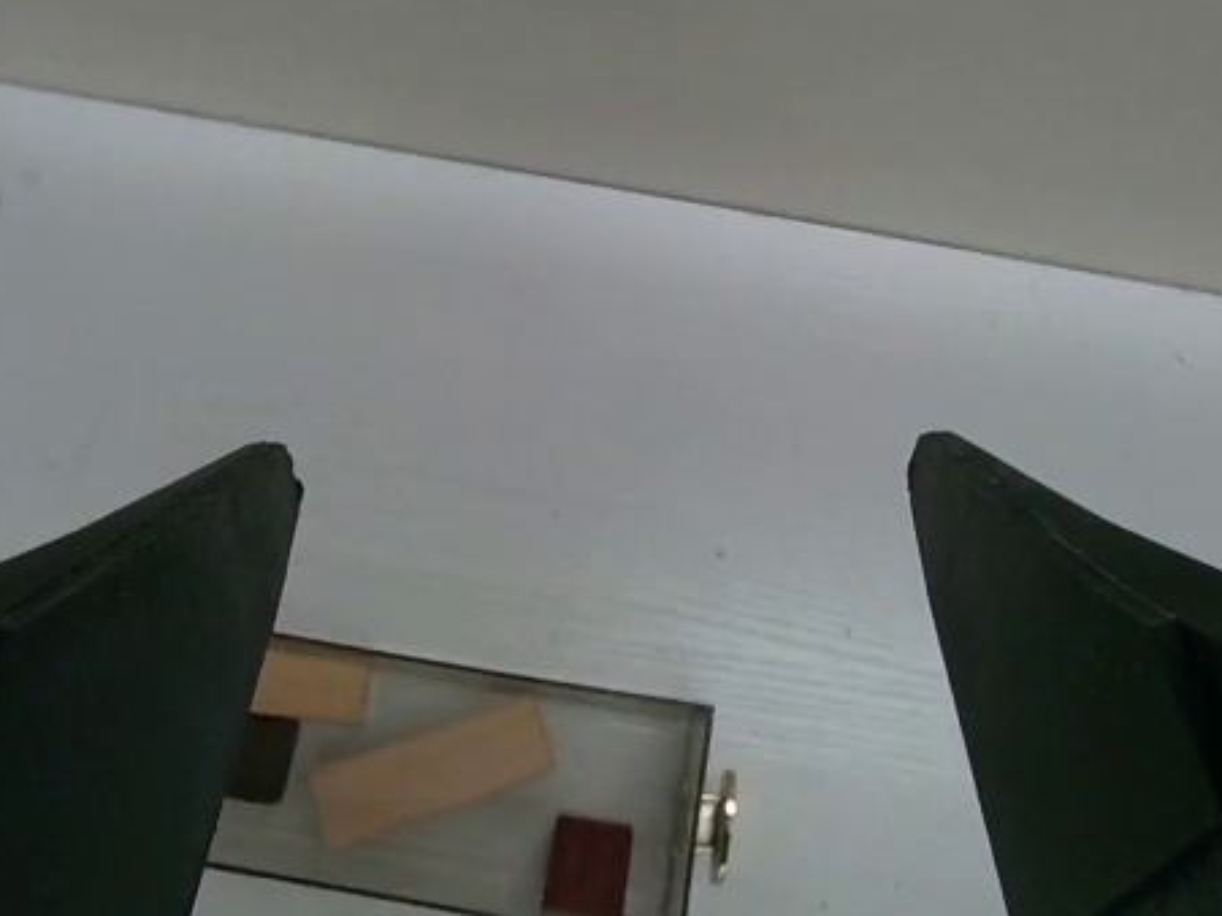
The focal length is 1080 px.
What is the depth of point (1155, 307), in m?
0.505
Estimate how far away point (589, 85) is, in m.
0.432
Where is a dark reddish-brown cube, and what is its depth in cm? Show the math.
Location: (589, 849)
Endpoints: (548, 863), (626, 875)
Size in the image = sqrt((626 - 548)**2 + (875 - 863)**2) = 79 px
Physical size ~ 3.0 cm
Distance from the camera = focal length * physical size / size in the image = 1080 * 3.0 / 79 = 41.0 cm
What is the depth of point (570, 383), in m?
0.478
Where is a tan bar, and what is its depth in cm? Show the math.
Location: (486, 754)
Endpoints: (320, 809), (549, 734)
Size in the image = sqrt((549 - 320)**2 + (809 - 734)**2) = 241 px
Physical size ~ 9.2 cm
Distance from the camera = focal length * physical size / size in the image = 1080 * 9.2 / 241 = 41.2 cm
